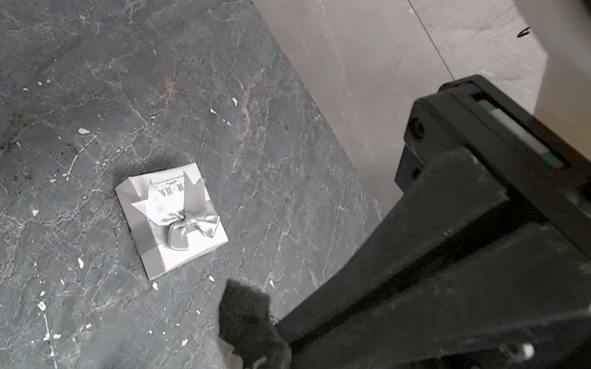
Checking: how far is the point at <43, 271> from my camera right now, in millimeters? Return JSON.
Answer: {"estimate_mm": 264}
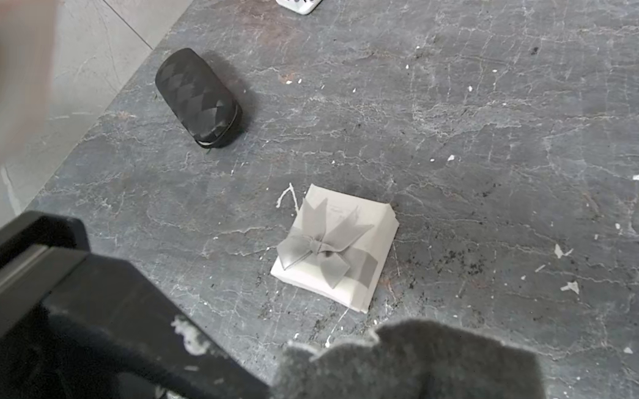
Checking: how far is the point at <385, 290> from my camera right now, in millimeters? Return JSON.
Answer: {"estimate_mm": 309}
